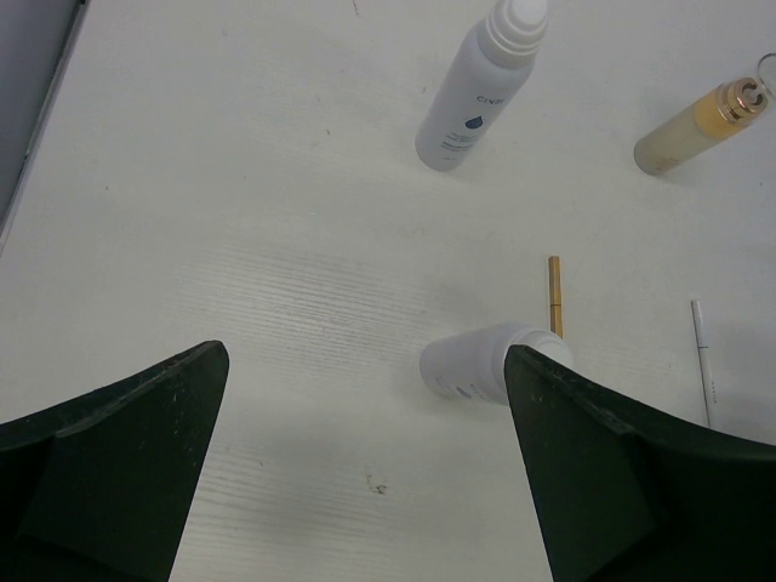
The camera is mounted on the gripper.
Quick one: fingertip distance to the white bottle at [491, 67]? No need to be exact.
roughly 19 cm
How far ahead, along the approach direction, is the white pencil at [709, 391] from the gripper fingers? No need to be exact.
roughly 11 cm
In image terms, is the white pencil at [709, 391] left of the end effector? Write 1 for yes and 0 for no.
0
